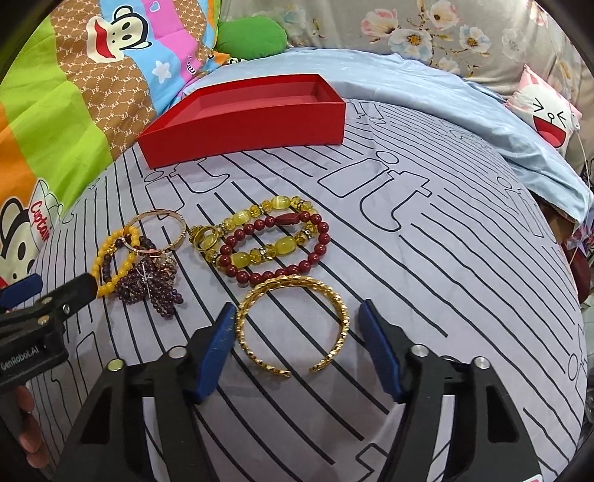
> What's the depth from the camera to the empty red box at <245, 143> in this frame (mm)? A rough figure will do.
approximately 230 mm
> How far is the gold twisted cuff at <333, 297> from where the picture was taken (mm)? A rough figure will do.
approximately 126 mm
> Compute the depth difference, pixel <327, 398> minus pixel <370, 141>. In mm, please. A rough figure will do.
approximately -147 mm
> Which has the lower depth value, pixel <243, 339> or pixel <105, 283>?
pixel <243, 339>
